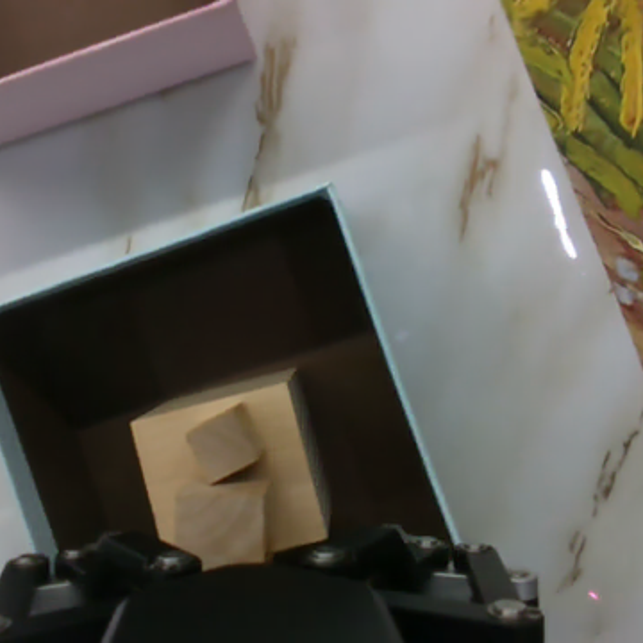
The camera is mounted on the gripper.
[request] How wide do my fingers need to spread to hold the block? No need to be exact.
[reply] 2 cm.
